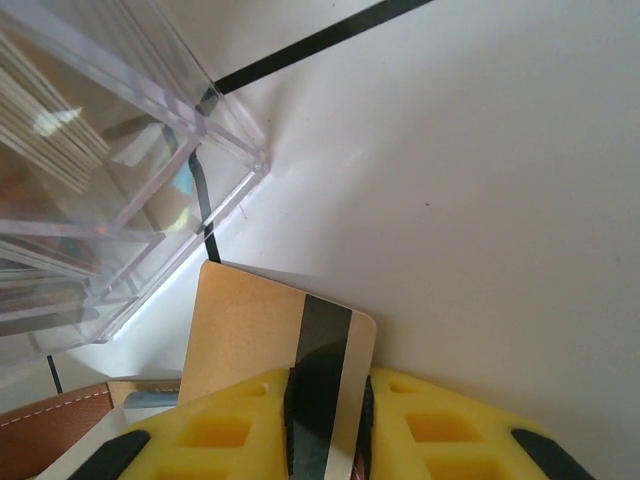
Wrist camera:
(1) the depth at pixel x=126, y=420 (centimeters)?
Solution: 12.3
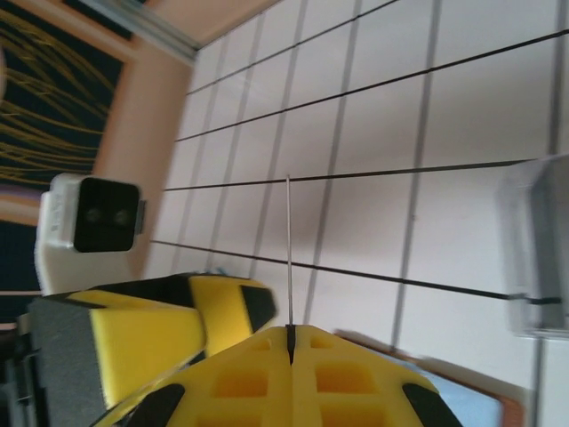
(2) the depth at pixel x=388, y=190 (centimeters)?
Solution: 33.2
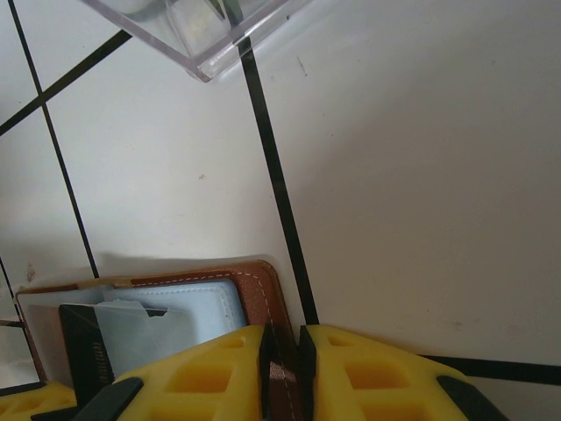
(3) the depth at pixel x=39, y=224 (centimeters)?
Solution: 16.2
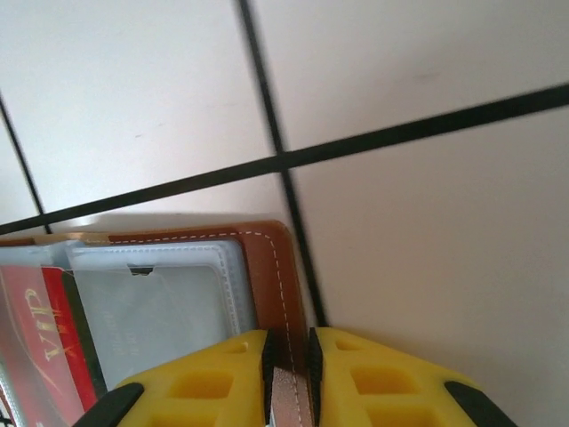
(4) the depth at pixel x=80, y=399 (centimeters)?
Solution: 13.2
